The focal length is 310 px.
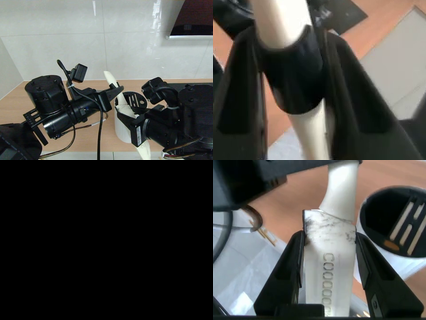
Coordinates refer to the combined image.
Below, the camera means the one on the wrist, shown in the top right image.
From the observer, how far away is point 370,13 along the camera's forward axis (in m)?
1.22

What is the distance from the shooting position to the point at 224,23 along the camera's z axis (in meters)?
0.69

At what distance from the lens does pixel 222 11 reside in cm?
72.3

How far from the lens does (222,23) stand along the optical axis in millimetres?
692

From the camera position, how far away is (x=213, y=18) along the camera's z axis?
680 millimetres

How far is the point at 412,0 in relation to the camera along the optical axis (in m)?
1.75
